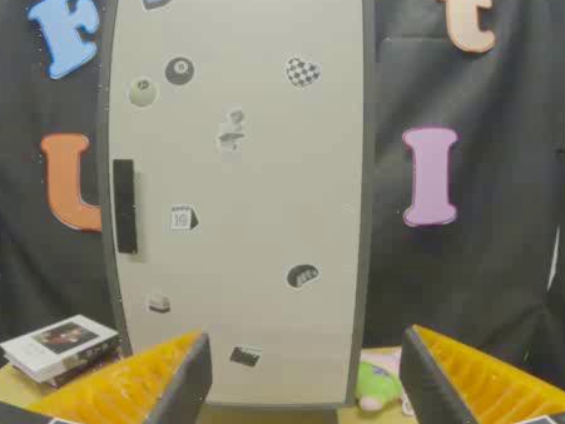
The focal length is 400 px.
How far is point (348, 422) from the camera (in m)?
0.699
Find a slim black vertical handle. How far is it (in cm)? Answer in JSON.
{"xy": [124, 206], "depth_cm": 52.6}
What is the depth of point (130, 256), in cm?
54.4
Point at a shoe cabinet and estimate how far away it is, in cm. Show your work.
Position in the image: (238, 180)
Opposite edges: (99, 168), (370, 175)
Apparent size = sqrt((370 - 99)**2 + (175 - 168)**2) = 271 px
Real size ~ 37.5 cm
Distance from the camera = focal length * real size / apparent size = 400 * 37.5 / 271 = 55.4 cm
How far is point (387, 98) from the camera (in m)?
1.111
